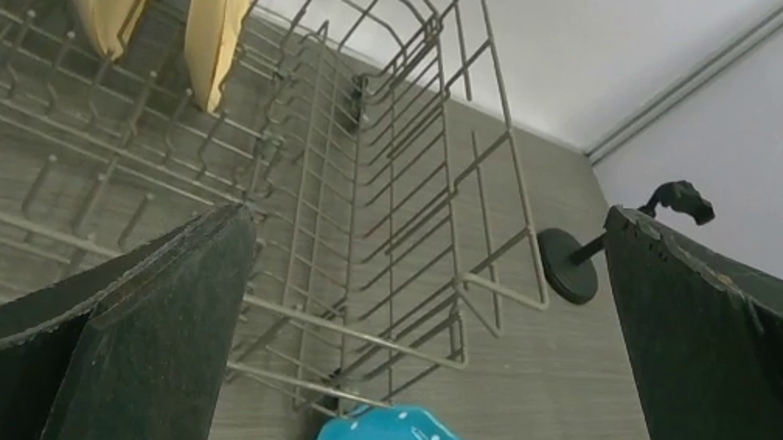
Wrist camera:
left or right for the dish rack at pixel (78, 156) Left
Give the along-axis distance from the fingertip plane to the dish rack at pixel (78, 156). ~213 mm
